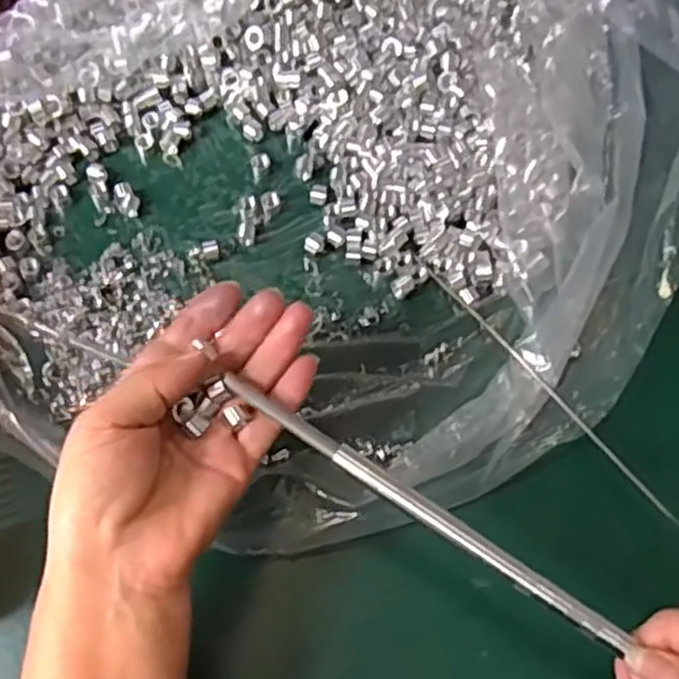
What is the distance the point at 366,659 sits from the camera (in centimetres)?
35.6

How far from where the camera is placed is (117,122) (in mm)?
477

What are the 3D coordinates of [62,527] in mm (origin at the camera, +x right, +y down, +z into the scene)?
(-114, 78, 288)

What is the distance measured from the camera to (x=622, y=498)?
1.292 ft

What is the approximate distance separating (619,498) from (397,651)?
142 millimetres

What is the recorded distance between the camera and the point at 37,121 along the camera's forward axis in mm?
460

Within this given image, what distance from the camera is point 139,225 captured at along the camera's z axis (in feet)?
1.496

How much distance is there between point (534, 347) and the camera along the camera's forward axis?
0.414m

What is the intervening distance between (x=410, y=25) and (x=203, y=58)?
0.131 meters

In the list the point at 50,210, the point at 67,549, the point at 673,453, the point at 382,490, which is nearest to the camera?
the point at 67,549

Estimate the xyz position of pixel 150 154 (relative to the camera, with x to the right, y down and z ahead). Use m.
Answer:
(-0.123, -0.117, 0.481)

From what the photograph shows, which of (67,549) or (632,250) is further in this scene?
(632,250)

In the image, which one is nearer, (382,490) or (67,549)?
(67,549)

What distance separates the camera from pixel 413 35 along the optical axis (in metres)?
0.480

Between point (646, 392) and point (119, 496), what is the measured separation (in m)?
0.286

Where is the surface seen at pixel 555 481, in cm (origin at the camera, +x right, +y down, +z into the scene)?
(11.5, 7.8, 40.0)

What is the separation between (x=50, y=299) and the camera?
0.424 metres

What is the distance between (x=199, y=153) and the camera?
483 millimetres

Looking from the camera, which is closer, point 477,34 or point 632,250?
point 632,250

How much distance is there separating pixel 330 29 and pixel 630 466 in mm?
317

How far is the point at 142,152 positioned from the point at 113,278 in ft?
0.300

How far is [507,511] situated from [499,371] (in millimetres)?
77

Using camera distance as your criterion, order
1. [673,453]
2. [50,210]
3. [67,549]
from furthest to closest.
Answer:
[50,210], [673,453], [67,549]
